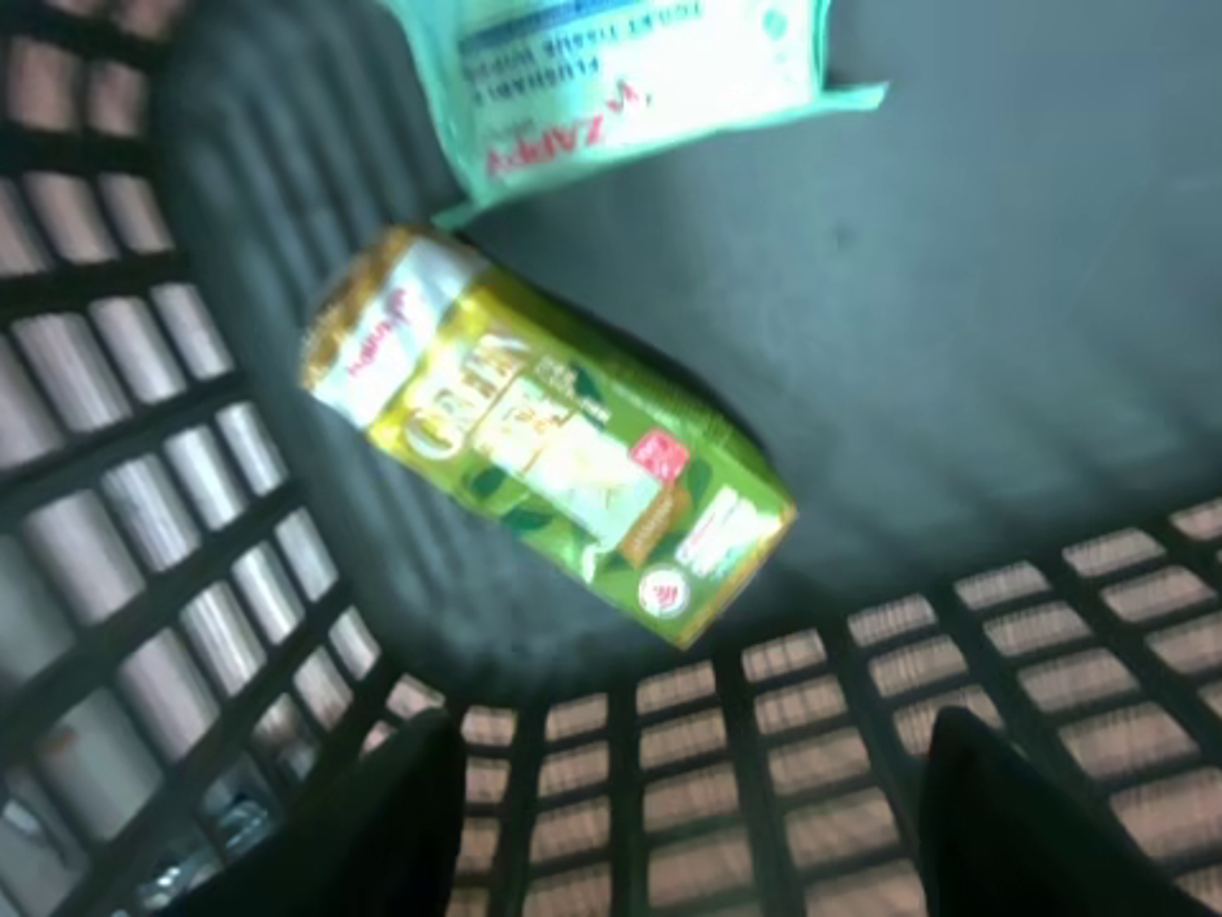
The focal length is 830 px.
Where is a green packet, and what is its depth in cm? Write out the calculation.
Position in the image: (484, 385)
Opposite edges: (337, 286), (754, 571)
Apparent size = sqrt((754 - 337)^2 + (571 - 286)^2) = 505 px
True size ≈ 13.7 cm
Depth = focal length * true size / apparent size = 830 * 13.7 / 505 = 22.5 cm
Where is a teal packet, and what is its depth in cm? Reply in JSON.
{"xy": [576, 85], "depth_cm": 20.5}
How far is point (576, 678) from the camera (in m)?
0.285
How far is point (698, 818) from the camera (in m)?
0.221
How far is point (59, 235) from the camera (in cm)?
18.7
